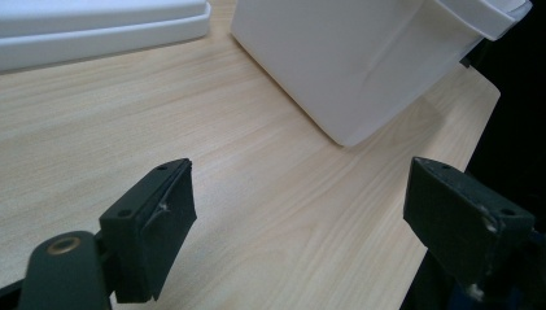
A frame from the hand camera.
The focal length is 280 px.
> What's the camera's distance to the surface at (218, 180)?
19.7 centimeters
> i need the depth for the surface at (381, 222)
23.3 centimeters
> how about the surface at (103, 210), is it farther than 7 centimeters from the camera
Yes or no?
yes
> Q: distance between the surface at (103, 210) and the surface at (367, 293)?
17.8 centimeters
